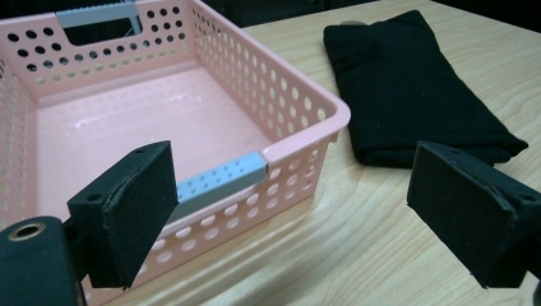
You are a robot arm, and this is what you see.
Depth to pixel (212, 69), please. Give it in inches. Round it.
I'd say 13 in.
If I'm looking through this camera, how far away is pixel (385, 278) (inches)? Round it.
About 7 in from the camera.
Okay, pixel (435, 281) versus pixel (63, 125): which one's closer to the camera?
Pixel (435, 281), by the look of it.
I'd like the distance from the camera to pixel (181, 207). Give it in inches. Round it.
Roughly 5 in from the viewpoint.
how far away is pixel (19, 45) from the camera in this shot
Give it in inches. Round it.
It's 11 in away.
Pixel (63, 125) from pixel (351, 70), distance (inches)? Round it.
Close to 12 in.
